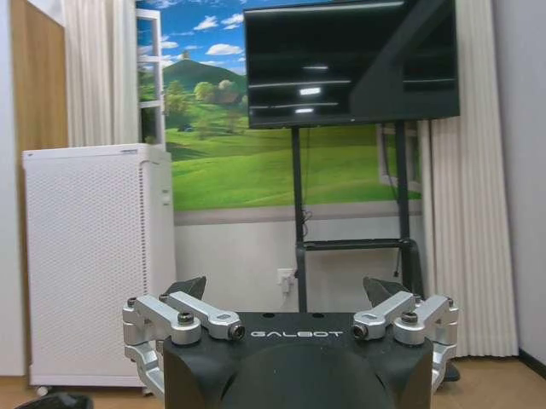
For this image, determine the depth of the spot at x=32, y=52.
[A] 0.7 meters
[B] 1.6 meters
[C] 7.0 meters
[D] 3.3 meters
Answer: B
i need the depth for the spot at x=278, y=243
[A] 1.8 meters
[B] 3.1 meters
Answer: A
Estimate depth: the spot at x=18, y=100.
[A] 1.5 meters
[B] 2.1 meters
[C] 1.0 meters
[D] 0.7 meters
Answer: A
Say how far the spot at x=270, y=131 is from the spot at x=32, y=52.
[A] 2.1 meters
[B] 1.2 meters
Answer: B
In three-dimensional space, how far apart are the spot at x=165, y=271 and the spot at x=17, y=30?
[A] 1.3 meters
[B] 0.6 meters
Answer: A
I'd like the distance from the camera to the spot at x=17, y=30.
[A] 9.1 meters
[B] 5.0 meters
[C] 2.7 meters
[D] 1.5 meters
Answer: D
